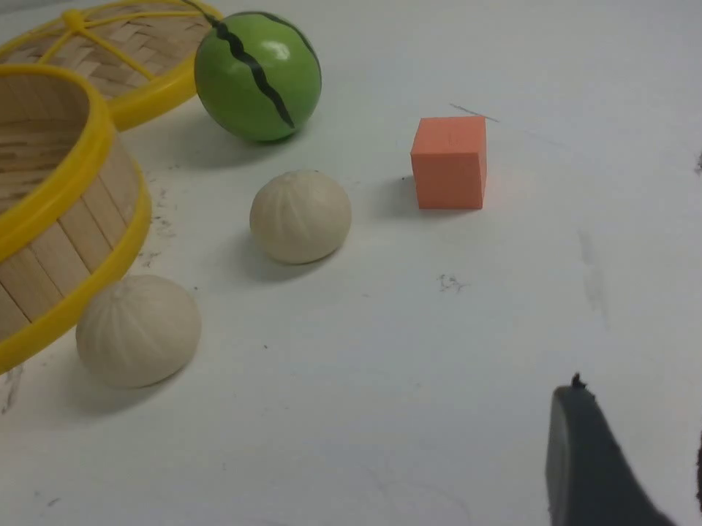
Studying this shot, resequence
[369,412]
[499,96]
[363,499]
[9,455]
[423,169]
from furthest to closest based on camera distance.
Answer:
[499,96], [423,169], [9,455], [369,412], [363,499]

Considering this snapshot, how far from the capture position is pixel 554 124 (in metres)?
0.384

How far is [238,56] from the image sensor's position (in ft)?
1.242

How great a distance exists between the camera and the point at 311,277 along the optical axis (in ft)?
1.087

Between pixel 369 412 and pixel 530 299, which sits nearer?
pixel 369 412

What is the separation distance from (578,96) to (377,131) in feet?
0.408

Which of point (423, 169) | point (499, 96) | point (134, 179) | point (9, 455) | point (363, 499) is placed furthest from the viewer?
point (499, 96)

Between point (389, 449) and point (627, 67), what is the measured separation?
0.298m

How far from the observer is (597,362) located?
0.857ft

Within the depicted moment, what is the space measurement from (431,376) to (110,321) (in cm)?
13.6

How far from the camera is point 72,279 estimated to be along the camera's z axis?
0.335 m

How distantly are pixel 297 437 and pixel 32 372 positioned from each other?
0.142 meters

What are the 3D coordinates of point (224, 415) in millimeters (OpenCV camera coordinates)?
(-53, 64, 281)

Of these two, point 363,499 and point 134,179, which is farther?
point 134,179

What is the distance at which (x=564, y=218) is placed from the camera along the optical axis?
0.326 m

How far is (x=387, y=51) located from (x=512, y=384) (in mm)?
312

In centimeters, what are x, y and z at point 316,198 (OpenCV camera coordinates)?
(-1.6, -3.1, 32.3)

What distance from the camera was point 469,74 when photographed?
0.444 meters

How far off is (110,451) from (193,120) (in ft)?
0.863

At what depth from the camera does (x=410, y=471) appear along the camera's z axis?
9.60 inches

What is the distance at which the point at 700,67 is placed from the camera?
1.303 feet

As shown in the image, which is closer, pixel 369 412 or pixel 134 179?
pixel 369 412

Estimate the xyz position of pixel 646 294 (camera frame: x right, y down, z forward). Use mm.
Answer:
(127, 13, 280)
